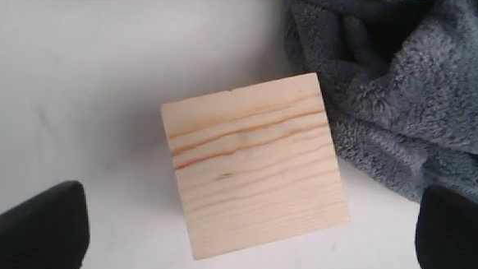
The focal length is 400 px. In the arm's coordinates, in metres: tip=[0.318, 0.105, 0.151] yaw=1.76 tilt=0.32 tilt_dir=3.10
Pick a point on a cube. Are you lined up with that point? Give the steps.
Cube: pixel (254, 164)
Going straight down, the gripper lands at: (236, 184)
Error right in the image: about 0.008 m
Error up in the image: about 0.010 m
Image right, in the arm's axes = (cos(yaw), sin(yaw)) = (cos(1.76), sin(1.76)) = (-0.188, 0.982)
Image up, in the arm's axes = (-sin(yaw), cos(yaw)) = (-0.982, -0.188)
Move = error right * image right + error up * image up = 0.008 * (-0.188, 0.982) + 0.010 * (-0.982, -0.188) = (-0.011, 0.006) m
New position = tip + move = (0.318, 0.105) + (-0.011, 0.006) = (0.307, 0.111) m
Distance to move = sqrt((-0.011)^2 + 0.006^2) = 0.013 m
Lined up (within 0.02 m)? 0.013 < 0.02, so yes
